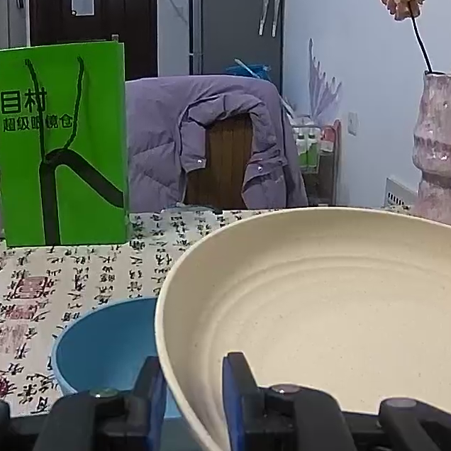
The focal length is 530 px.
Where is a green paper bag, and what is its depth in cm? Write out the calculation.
Pixel: (55, 97)
Edge pixels: (56, 45), (62, 244)
Span in the image = √((62 - 56)² + (244 - 45)²) = 199 px
Real span ≈ 27.5 cm
Distance from the camera = focal length × real span / span in the image = 530 × 27.5 / 199 = 73.2 cm
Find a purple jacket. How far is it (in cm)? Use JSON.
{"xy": [169, 110], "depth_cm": 139.0}
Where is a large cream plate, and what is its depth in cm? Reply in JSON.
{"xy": [362, 305], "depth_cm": 22.7}
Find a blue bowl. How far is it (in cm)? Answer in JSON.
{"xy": [102, 349], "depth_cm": 39.4}
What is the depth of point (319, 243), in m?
0.246
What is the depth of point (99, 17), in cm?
472.8
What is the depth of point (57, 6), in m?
4.648
